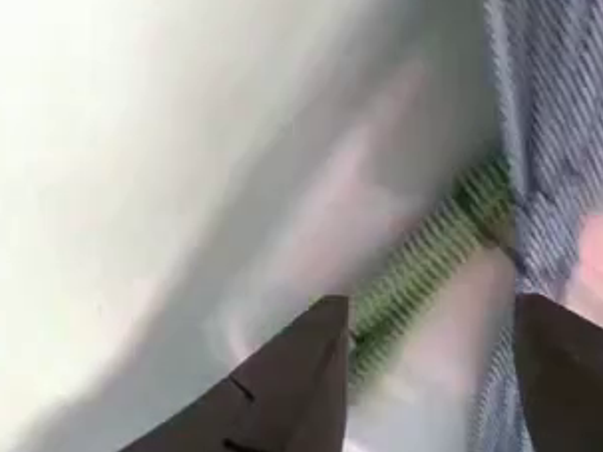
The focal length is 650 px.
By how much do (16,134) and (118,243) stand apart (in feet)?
0.130

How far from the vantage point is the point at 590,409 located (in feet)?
0.235

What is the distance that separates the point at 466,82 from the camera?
0.148 m

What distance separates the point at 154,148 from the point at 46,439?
0.361ft

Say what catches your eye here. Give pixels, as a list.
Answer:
- green strand [418,265]

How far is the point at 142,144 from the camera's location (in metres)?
0.176

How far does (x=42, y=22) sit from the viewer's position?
0.565 feet

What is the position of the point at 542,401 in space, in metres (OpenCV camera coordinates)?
(0.034, 0.025, 0.088)

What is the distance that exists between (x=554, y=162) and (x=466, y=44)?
1.35 inches

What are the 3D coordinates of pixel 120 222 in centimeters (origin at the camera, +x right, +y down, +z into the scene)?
(-4.9, -0.1, 18.6)

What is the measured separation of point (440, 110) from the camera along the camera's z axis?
0.497 feet

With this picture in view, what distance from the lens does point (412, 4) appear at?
5.71 inches

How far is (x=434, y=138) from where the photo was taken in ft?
0.506

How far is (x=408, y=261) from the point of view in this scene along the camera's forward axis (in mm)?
163

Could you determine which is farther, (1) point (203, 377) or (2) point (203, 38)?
(1) point (203, 377)

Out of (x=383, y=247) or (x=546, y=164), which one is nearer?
(x=546, y=164)

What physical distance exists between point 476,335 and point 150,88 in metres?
0.106

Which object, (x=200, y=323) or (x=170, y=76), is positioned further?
(x=200, y=323)
